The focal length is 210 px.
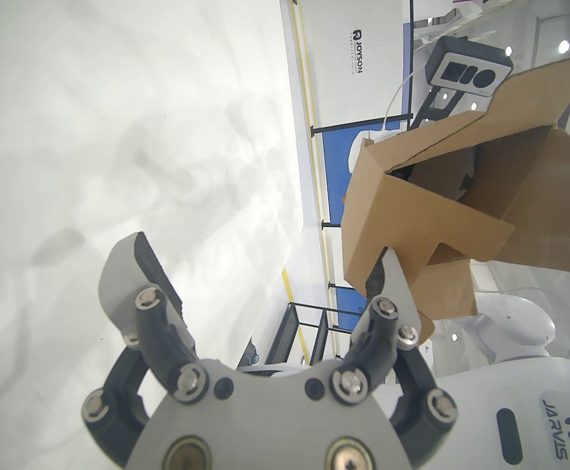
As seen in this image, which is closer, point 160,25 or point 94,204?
point 94,204

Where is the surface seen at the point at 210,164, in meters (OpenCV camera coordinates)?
(-0.081, -0.097, 0.275)

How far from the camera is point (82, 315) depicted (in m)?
0.15

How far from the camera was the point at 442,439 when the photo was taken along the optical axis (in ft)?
0.18

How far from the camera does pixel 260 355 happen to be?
178.2 centimetres

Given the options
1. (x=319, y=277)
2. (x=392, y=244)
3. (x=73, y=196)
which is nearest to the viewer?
(x=392, y=244)

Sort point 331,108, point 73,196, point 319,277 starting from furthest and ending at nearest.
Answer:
point 319,277, point 331,108, point 73,196

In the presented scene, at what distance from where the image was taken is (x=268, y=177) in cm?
43.9

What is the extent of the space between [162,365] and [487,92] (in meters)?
0.32

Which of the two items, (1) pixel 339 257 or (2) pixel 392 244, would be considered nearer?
(2) pixel 392 244

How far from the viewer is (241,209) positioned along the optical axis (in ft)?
1.16

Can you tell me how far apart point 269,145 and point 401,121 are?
263.2 centimetres

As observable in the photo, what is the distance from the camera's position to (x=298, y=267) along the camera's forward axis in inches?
100.36

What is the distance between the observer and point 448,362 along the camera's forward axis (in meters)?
3.79

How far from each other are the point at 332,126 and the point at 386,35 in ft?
3.29

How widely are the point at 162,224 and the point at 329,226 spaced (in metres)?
3.42

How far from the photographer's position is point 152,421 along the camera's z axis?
49mm

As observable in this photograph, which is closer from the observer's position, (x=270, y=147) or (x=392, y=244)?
(x=392, y=244)

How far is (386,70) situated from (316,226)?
201.1cm

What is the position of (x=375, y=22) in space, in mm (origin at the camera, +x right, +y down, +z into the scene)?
(1023, -2144, 1946)

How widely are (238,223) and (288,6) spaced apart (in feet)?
9.50

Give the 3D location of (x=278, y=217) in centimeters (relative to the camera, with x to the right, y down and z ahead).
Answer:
(1.3, -5.0, 50.8)

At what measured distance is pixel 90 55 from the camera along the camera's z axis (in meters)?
0.14
